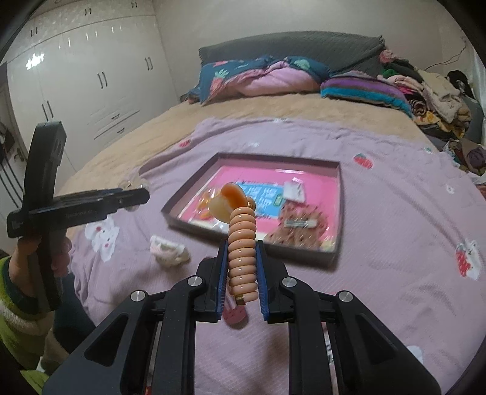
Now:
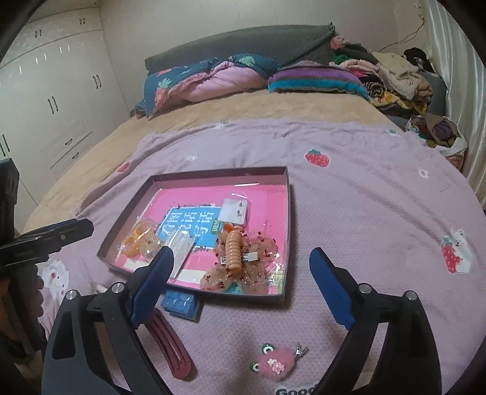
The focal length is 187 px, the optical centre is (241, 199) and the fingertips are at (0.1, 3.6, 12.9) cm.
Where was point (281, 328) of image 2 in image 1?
[328, 282]
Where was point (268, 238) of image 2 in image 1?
[324, 213]
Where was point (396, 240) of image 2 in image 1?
[420, 235]
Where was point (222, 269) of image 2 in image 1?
[284, 230]
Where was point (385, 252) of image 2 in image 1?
[411, 243]
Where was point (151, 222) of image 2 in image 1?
[216, 191]
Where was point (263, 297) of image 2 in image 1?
[318, 253]
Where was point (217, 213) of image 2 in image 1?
[279, 191]
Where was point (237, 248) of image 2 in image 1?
[299, 216]
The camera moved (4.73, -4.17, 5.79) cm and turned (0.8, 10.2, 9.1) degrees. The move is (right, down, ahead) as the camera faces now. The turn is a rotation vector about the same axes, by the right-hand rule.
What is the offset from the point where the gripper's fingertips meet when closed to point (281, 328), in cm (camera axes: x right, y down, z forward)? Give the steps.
Same point in image 1: (328, 282)
Lens distortion: too large to triangulate
Depth ≈ 16.5 cm
Right of the camera ≈ 4.4 cm
Down from the camera ≈ 14.0 cm
From the fingertips = (right, down, depth) - fingertips = (4.4, 14.0, 16.5) - (0.1, 3.6, 12.9) = (4.3, 10.4, 3.6) cm
Between the fingers? no
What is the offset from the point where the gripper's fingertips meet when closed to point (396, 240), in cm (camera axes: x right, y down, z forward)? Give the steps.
Same point in image 1: (420, 235)
Lens distortion: too large to triangulate
Depth ≈ 19.8 cm
Right of the camera ≈ 22.8 cm
Down from the camera ≈ 5.9 cm
From the fingertips = (right, down, depth) - fingertips = (22.8, 5.9, 19.8) - (0.1, 3.6, 12.9) = (22.7, 2.3, 6.9) cm
Between the fingers? no
